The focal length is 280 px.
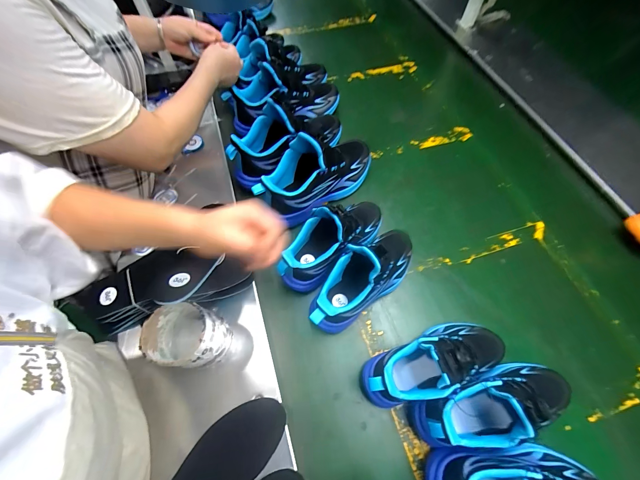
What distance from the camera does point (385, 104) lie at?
2.987 ft

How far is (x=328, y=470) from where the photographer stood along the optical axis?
0.390 m

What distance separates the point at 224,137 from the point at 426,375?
75.9 cm

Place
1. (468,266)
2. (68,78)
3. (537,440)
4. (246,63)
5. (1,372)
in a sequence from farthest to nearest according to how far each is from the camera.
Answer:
(246,63)
(468,266)
(537,440)
(68,78)
(1,372)

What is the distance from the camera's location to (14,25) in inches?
9.88

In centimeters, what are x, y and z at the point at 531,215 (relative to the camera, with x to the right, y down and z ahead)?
(47.5, -5.5, 61.9)

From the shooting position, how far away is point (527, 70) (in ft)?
2.717

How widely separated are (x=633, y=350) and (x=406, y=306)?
0.402 metres

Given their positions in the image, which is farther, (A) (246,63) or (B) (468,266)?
(A) (246,63)

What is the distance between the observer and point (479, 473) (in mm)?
337

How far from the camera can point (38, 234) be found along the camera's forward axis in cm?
25.2

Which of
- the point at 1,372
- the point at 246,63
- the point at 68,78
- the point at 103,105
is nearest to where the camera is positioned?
the point at 1,372

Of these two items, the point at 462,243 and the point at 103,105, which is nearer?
the point at 103,105

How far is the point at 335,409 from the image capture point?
431 mm

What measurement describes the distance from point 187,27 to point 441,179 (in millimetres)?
652

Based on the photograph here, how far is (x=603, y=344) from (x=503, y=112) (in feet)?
2.064

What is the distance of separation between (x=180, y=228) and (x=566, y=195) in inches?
33.30

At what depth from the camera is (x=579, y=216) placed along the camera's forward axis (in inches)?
25.99

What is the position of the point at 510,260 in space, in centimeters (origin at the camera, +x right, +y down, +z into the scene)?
(38.3, 4.1, 55.5)

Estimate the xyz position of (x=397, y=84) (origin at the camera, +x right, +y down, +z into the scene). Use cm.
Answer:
(24.5, -49.2, 87.1)

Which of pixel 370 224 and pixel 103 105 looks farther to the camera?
pixel 370 224

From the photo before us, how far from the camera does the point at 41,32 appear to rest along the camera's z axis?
27.0cm

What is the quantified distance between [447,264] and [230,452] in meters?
0.486
